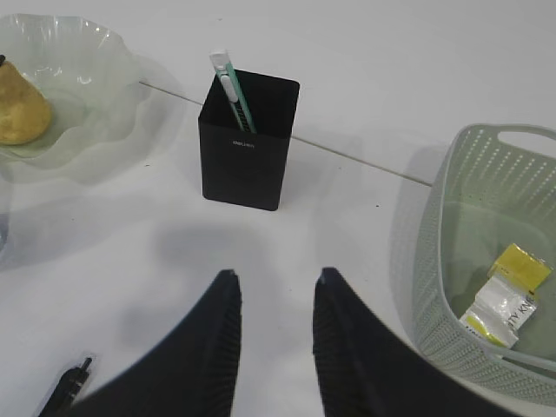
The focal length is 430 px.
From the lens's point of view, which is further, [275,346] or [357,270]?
[357,270]

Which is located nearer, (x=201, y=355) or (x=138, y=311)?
(x=201, y=355)

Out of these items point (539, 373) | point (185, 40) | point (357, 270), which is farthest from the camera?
point (185, 40)

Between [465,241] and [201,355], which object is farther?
[465,241]

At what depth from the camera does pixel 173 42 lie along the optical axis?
56.9 centimetres

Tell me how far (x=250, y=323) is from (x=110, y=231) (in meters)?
0.152

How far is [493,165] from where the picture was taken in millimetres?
402

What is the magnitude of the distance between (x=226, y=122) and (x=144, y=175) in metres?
0.099

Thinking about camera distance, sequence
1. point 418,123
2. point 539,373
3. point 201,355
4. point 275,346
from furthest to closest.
point 418,123 > point 275,346 > point 539,373 > point 201,355

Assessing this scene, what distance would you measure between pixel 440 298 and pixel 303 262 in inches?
5.34

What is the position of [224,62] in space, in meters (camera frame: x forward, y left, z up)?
(0.365, 0.047, 0.111)

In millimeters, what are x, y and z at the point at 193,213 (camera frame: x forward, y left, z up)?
(404, 81, -20)

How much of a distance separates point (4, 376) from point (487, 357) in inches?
12.84

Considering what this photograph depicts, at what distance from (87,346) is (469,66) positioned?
561mm

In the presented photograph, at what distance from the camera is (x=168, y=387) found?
6.6 cm

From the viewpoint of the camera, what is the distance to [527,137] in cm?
50.5

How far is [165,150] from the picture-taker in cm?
44.9

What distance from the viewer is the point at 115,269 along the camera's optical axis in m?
0.361

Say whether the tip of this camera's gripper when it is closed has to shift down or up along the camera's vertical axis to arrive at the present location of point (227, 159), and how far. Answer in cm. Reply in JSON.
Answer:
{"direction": "up", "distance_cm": 5.3}

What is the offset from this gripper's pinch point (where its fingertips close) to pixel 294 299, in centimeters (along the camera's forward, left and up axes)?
(23.8, -1.4, -6.5)

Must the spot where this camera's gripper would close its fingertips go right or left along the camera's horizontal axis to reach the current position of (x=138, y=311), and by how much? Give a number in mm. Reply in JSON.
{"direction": "left", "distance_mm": 111}

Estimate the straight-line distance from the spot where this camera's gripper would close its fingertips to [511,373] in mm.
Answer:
225

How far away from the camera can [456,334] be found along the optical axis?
10.47 inches

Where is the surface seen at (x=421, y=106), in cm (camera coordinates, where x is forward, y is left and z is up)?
(52.8, -17.6, 10.5)

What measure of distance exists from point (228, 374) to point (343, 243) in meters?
0.310

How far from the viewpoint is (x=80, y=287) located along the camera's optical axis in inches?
13.74

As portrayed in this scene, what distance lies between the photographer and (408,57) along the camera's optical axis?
588 millimetres
